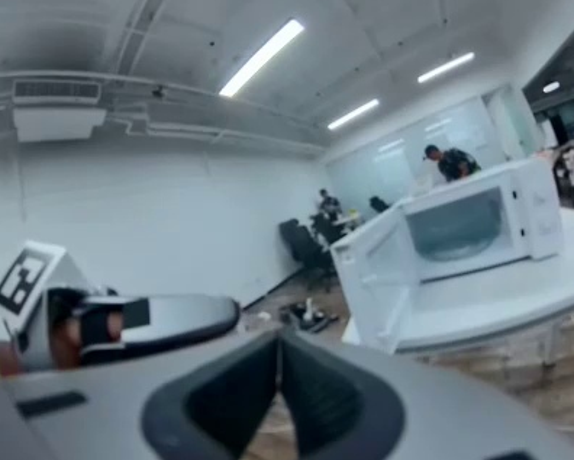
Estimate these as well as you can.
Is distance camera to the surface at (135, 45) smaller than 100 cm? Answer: No.
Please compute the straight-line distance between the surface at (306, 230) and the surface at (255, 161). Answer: 191 cm.
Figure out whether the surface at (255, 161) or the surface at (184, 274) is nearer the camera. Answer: The surface at (184, 274).
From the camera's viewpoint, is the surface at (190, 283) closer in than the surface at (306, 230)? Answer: Yes.
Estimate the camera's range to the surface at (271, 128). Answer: 474 cm.
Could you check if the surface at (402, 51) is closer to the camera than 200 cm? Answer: No.
